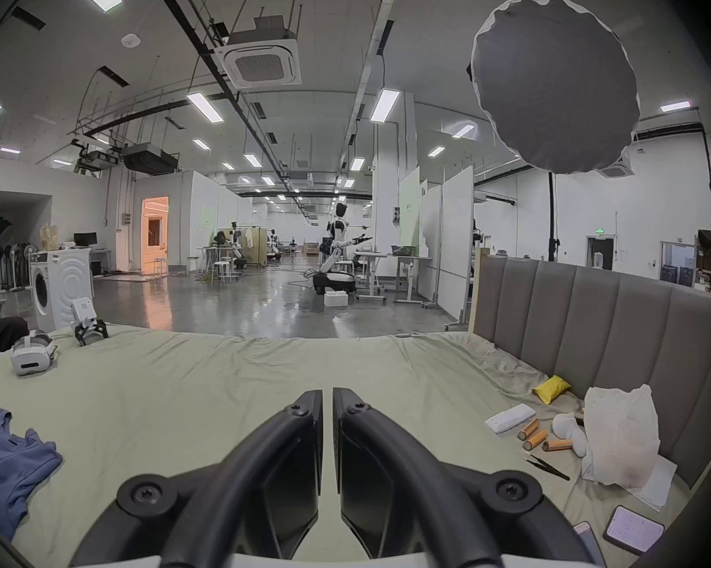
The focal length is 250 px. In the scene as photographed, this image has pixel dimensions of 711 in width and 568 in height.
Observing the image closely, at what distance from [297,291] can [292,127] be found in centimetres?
500.5

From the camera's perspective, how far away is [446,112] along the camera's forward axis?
5.545 meters

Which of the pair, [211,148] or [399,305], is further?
[211,148]

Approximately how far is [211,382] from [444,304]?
305.0 cm

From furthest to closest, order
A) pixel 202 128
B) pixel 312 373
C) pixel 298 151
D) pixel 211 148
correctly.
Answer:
pixel 298 151 > pixel 211 148 > pixel 202 128 > pixel 312 373

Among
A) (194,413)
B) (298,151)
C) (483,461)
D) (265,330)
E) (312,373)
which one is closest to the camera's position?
(483,461)

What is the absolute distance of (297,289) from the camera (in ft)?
14.917

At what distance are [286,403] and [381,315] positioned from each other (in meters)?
2.669

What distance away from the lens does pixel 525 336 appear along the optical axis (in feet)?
2.381

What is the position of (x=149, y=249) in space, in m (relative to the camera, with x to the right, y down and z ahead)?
(-5.846, -0.997, 5.474)

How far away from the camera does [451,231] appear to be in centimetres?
298.9

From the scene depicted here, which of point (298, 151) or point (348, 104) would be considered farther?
point (298, 151)

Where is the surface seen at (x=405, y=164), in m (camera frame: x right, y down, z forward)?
(1.272, -2.910, 5.626)

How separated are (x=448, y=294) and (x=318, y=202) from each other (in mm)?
5074

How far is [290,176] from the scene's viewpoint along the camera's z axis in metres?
6.959

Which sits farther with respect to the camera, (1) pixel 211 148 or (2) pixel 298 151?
(2) pixel 298 151

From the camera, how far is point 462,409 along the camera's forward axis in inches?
20.52

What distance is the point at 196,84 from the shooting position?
10.176ft

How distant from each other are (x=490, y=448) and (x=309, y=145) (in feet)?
26.329

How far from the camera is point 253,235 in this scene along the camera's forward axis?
636.4cm

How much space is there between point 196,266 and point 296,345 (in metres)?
6.437

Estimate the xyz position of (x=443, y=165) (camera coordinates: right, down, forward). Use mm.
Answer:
(2838, -3691, 7027)

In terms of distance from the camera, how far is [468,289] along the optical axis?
265.3 cm
